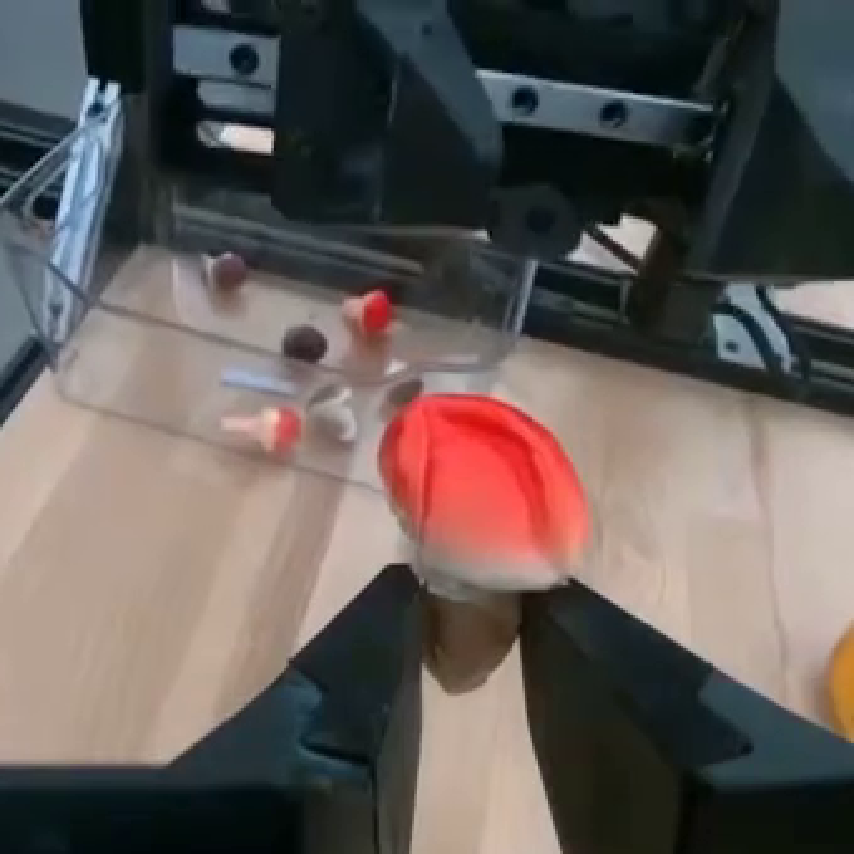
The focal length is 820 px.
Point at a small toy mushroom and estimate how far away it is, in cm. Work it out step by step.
Location: (478, 475)
Endpoints: (461, 396), (518, 630)
Size in pixels = √((518 - 461)² + (630 - 396)²) = 241 px
Actual size ≈ 2.9 cm
Distance = focal length × actual size / size in pixels = 820 × 2.9 / 241 = 9.9 cm
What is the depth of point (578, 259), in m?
0.60
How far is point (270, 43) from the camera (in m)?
0.17
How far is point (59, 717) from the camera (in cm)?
33.4
